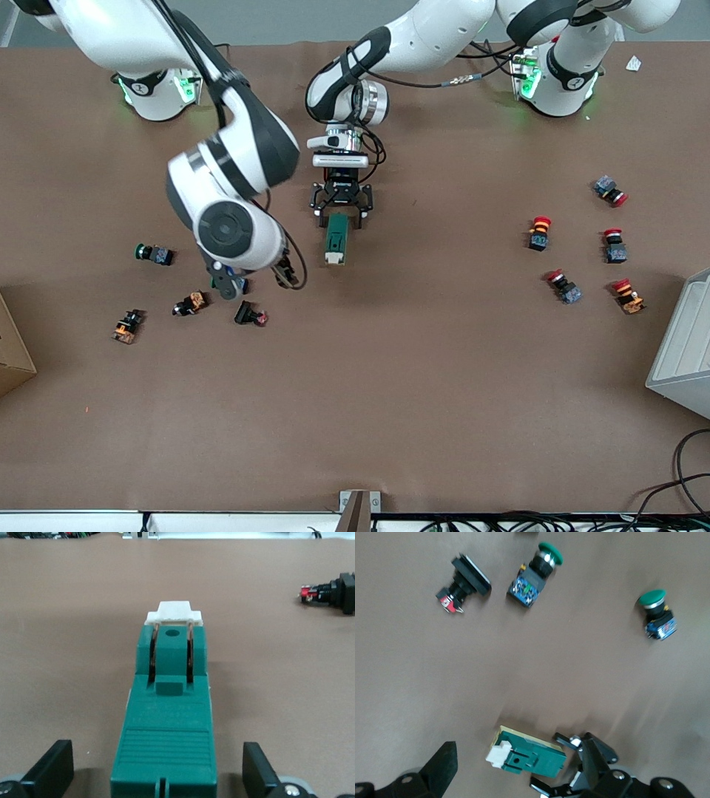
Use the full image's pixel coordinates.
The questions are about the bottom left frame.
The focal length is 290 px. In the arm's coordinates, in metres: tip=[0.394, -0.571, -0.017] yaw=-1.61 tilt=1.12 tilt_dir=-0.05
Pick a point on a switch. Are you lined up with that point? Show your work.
Switch: pixel (167, 736)
Spot straight below the gripper: (158, 758)
Error right in the picture ≈ 0.007 m
Error up in the picture ≈ -0.016 m (measured in the arm's xy plane; from this camera angle, the point appears above the landing spot)
Picture right, in the arm's axes = (cos(yaw), sin(yaw)) = (cos(-1.61), sin(-1.61)) = (-0.039, -0.999)
Picture up, in the arm's axes = (-sin(yaw), cos(yaw)) = (0.999, -0.039)
Move = error right × picture right + error up × picture up = 0.007 × (-0.039, -0.999) + (-0.016) × (0.999, -0.039) = (-0.016, -0.006) m
Goal = tip + move = (0.394, -0.571) + (-0.016, -0.006) = (0.378, -0.577) m
Distance to move = √((-0.016)² + (-0.006)²) = 0.017 m
Lined up (within 0.02 m)? 0.017 < 0.02, so yes
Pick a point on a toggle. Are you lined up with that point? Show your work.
Toggle: pixel (174, 611)
Spot straight below the gripper: (158, 758)
Error right in the picture ≈ 0.010 m
Error up in the picture ≈ 0.079 m
Picture right, in the arm's axes = (cos(yaw), sin(yaw)) = (cos(-1.61), sin(-1.61)) = (-0.039, -0.999)
Picture up, in the arm's axes = (-sin(yaw), cos(yaw)) = (0.999, -0.039)
Move = error right × picture right + error up × picture up = 0.010 × (-0.039, -0.999) + 0.079 × (0.999, -0.039) = (0.079, -0.013) m
Goal = tip + move = (0.394, -0.571) + (0.079, -0.013) = (0.473, -0.584) m
Distance to move = √(0.079² + (-0.013)²) = 0.080 m
Lined up (within 0.02 m)? 0.080 ≥ 0.02, so no
